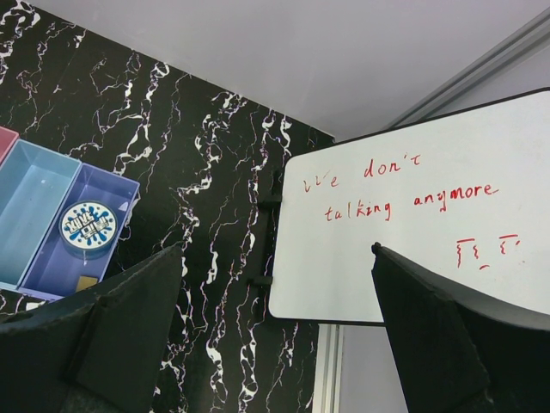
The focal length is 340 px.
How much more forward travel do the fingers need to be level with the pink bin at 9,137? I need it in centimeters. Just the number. 25.2
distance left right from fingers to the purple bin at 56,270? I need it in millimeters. left by 289
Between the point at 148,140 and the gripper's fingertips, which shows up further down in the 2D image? the gripper's fingertips
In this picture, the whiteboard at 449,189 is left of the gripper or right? right
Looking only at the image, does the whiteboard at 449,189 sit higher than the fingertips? yes
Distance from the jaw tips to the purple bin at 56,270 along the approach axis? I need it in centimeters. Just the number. 14.1
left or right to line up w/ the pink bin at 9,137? left
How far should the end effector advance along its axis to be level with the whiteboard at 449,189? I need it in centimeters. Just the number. 22.2
